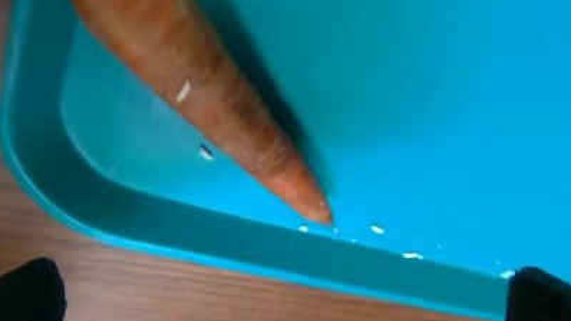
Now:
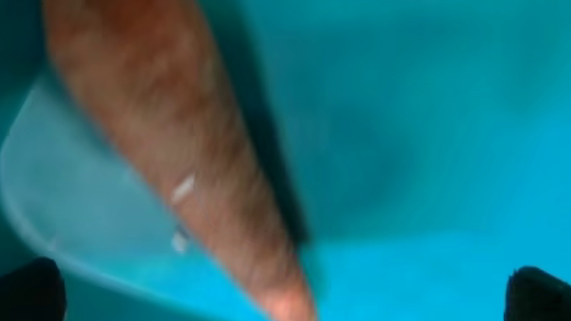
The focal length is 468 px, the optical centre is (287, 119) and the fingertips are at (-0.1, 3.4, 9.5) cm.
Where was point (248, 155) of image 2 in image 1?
[230, 64]
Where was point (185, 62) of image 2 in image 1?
out of view
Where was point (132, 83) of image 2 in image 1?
[128, 19]
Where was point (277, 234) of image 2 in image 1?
[270, 128]
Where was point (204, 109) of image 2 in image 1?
[183, 31]
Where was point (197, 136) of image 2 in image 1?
[183, 51]
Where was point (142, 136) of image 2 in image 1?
[144, 58]
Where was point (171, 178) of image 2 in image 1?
[173, 89]
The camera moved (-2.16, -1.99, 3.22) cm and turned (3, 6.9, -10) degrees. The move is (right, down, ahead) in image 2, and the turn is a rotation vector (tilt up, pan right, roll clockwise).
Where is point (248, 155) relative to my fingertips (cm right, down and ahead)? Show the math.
In image 1: (230, 64)
Lens distortion: small
Corrected for the turn = (230, 64) rotated by (-3, -6.9, 10) degrees = (181, 74)
Disparity in y = 74 - 155 = -81 px
Pixels from centre = 74 - 119 = -45 px
Depth = (focal length * move down - pixels from centre * move ahead) / disparity = (468 * (-1.99) - (-45) * 3.22) / (-81) = (-931.32 - (-144.9)) / (-81) = -786.42 / (-81) = 9.7 cm
Right of the camera = (x - centre x) * depth / focal length = (248 - 287) * 9.7 / 468 = -0.8 cm
Down from the camera = (y - centre y) * depth / focal length = (155 - 119) * 9.7 / 468 = 0.7 cm
Offset = (right, down, depth) - fingertips = (-0.8, 0.7, 9.7) - (-0.1, 3.4, 9.5) = (-0.7, -2.7, 0.2) cm
Between the fingers? no
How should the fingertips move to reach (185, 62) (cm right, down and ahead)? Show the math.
In image 1: out of view, so can't triangulate
Depth by eye ~ 7.8 cm
Right of the camera = (x - centre x) * depth / focal length = (185 - 287) * 7.8 / 468 = -1.7 cm
Down from the camera = (y - centre y) * depth / focal length = (62 - 119) * 7.8 / 468 = -0.9 cm
Offset = (right, down, depth) - fingertips = (-1.7, -0.9, 7.8) - (-0.1, 3.4, 9.5) = (-1.6, -4.3, -1.7) cm
Between the fingers? no
